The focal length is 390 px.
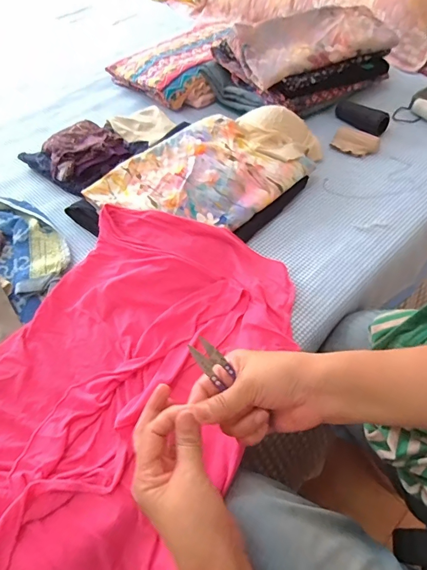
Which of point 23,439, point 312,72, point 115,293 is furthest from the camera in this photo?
point 312,72

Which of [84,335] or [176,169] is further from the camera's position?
[176,169]

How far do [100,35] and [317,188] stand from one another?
3.022 feet

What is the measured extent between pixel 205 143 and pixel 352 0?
613 mm

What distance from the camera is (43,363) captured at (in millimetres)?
445

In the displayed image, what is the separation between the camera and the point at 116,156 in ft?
2.169

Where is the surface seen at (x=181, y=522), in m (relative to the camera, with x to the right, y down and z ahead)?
(-0.022, 0.165, 0.268)

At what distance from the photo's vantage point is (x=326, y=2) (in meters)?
0.939

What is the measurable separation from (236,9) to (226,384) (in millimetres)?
1144

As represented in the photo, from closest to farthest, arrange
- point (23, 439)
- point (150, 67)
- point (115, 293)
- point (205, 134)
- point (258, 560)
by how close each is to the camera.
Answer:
point (258, 560)
point (23, 439)
point (115, 293)
point (205, 134)
point (150, 67)

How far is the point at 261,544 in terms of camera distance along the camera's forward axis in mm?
338

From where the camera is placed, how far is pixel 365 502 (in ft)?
2.655

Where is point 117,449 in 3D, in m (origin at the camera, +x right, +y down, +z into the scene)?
(-0.097, 0.167, 0.392)

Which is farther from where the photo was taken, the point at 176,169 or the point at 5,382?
the point at 176,169

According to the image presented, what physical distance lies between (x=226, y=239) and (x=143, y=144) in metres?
0.288

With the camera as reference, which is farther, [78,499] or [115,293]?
[115,293]

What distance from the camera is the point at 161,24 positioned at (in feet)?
3.907

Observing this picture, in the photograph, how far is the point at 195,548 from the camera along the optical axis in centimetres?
26.3

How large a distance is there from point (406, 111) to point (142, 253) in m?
0.622

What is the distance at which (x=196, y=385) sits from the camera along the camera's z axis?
0.345 meters

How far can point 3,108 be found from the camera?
0.877 meters

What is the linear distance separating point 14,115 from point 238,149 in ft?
1.879

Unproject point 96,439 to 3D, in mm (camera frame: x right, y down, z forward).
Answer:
(-120, 159, 396)
